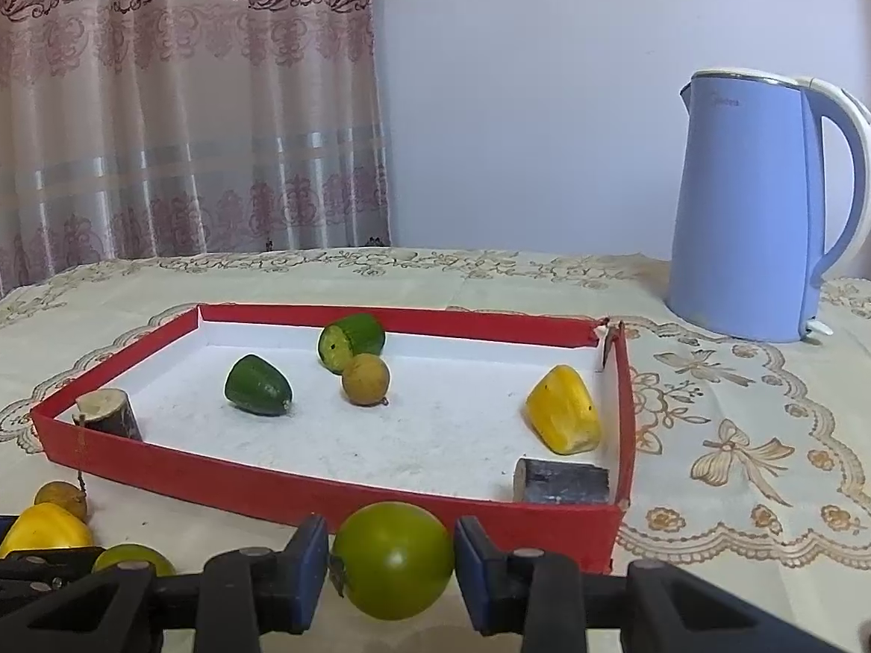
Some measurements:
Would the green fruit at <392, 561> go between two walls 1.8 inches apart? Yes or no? yes
